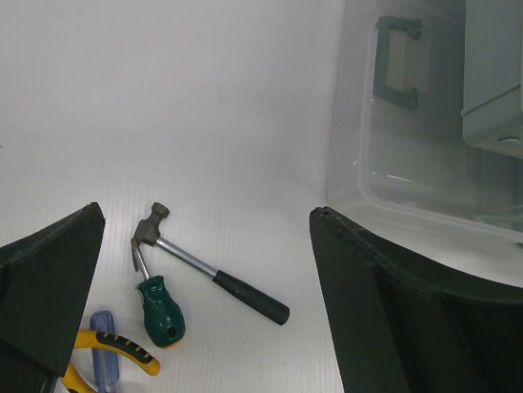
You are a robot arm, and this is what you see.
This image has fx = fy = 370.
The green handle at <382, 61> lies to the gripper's right.
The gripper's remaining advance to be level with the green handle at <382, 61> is 307 mm.
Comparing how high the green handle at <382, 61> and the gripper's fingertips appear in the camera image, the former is higher.
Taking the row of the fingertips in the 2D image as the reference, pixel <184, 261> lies below it.
